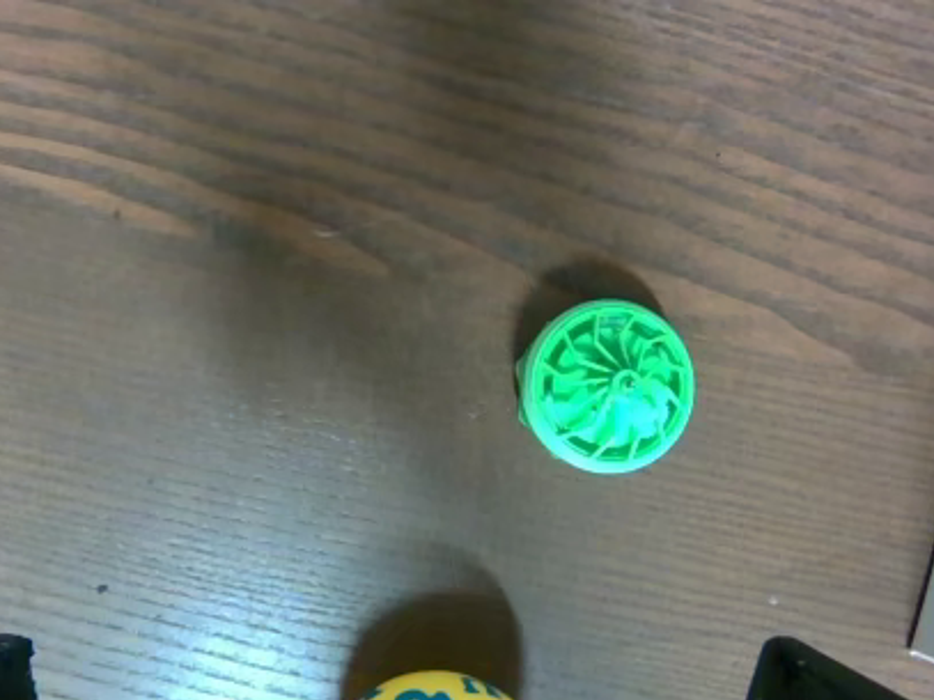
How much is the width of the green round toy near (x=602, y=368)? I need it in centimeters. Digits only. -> 5.1
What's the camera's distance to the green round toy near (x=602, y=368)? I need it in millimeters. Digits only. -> 221
